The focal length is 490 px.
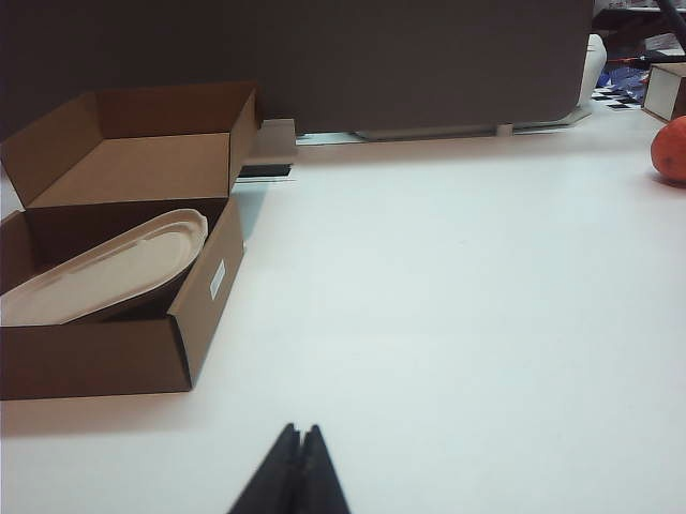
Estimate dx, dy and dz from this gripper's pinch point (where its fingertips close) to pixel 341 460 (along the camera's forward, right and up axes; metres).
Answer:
(0.173, 0.005, -0.076)

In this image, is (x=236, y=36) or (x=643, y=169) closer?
(x=643, y=169)

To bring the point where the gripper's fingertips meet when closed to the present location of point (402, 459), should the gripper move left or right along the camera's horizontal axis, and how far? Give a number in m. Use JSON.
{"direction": "right", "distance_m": 0.038}

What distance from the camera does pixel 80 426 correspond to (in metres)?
0.30

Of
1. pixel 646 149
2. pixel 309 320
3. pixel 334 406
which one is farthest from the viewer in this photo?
pixel 646 149

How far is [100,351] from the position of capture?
30.3cm

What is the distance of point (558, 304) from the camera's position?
1.252 feet

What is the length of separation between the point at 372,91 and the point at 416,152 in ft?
0.37

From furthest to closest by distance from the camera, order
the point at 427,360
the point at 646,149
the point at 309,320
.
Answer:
the point at 646,149, the point at 309,320, the point at 427,360

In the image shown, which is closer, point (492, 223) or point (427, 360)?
point (427, 360)

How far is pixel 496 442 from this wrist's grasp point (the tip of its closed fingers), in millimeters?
212

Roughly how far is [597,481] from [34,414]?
1.092 feet

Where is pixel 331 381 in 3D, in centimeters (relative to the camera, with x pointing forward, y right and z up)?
(32.3, -1.2, -8.4)

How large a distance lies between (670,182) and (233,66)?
59.4 centimetres

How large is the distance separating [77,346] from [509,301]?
0.31 m

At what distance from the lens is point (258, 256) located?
0.48 metres

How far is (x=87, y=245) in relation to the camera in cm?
47.4

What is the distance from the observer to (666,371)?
315 millimetres

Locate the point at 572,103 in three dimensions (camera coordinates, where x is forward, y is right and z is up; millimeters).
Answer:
(728, 332, 226)

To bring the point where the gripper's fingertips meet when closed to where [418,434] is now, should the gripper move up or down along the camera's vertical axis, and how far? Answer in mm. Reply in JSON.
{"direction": "down", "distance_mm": 66}

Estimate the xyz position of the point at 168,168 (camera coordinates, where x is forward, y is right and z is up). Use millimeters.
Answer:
(522, -192, 93)

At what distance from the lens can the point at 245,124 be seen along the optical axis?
1.721ft

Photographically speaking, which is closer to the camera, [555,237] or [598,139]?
[555,237]

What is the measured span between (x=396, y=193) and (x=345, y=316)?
252mm

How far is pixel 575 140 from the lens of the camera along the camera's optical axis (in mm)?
723

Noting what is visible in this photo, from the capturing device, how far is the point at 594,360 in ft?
1.07

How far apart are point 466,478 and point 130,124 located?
1.833 feet
